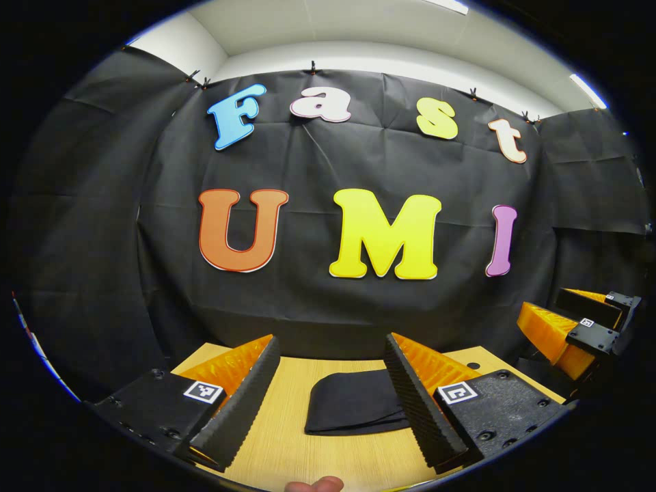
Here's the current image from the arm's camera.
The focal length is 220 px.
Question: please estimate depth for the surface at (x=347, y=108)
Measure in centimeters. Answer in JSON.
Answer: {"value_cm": 59.1}

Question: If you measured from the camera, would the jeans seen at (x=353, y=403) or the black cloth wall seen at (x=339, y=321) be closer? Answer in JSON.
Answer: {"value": "jeans"}

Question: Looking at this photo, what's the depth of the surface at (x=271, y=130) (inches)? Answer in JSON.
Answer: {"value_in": 23.2}

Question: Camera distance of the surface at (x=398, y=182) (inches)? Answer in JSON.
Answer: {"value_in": 23.1}

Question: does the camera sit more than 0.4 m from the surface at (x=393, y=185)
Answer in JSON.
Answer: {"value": true}

